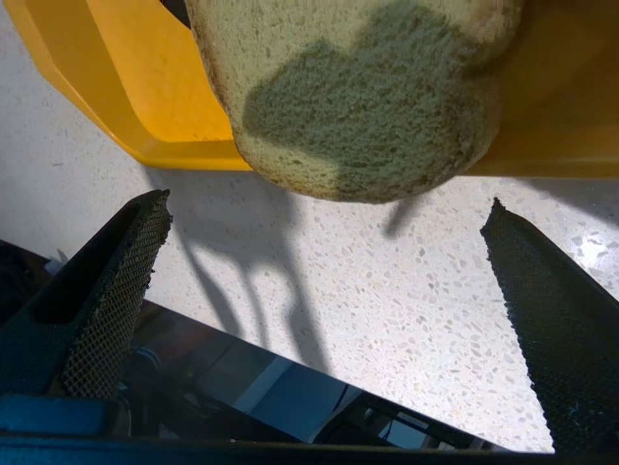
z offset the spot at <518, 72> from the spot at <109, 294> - 4.7 centimeters.
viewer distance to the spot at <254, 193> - 22.9 centimeters.
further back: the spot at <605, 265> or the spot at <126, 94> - The spot at <126, 94>.
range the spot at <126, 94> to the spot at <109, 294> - 20.0 centimeters.
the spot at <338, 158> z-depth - 12.9 centimeters.
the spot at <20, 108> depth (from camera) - 34.1 centimeters.
